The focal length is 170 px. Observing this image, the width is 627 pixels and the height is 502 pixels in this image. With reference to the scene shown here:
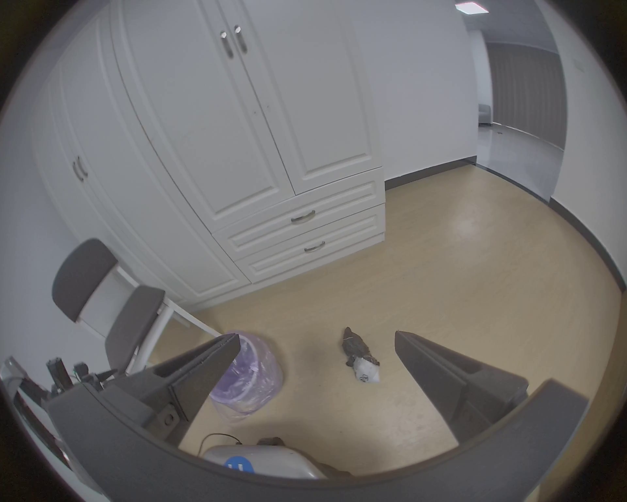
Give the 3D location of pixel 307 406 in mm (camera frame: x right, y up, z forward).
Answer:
(-20, -567, 485)

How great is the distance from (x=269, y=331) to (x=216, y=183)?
0.686 m

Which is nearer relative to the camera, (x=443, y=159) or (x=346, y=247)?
(x=346, y=247)

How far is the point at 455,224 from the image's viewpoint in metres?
0.873

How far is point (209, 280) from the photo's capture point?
32.48 inches

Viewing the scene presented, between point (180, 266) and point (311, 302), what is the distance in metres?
0.690

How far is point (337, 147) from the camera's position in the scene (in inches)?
22.62

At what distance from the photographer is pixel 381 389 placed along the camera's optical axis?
18.33 inches

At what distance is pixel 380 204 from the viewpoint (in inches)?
30.55

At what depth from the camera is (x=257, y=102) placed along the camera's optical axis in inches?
16.40

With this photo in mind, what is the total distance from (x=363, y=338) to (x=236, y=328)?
648mm

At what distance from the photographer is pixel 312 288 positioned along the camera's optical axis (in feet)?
2.868

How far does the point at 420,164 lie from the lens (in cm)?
126.6

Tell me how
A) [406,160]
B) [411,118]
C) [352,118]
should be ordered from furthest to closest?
[406,160]
[411,118]
[352,118]

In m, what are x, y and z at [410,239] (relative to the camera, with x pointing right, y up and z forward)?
(0.571, 0.070, 0.911)

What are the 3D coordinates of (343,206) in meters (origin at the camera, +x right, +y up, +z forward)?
(0.133, 0.201, 0.739)

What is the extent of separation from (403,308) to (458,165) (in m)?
1.781

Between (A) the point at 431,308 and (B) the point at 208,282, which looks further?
(B) the point at 208,282

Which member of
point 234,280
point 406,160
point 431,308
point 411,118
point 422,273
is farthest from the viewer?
point 406,160

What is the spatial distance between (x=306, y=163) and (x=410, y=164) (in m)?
1.184

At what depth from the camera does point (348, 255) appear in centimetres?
95.6

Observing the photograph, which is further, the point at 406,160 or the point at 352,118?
the point at 406,160

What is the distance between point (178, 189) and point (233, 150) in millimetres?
260
